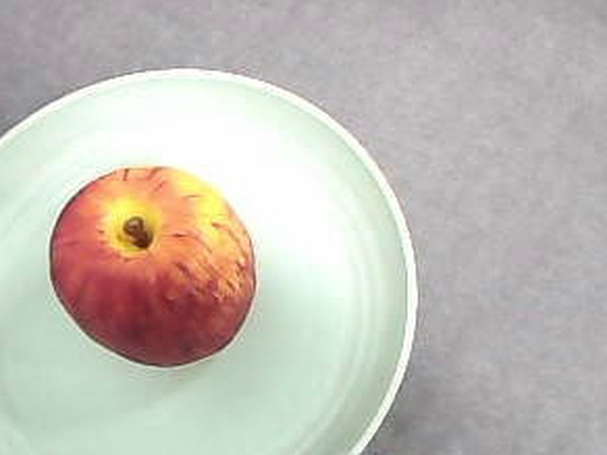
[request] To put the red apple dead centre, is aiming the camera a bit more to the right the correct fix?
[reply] No
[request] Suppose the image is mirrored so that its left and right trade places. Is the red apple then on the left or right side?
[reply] Right
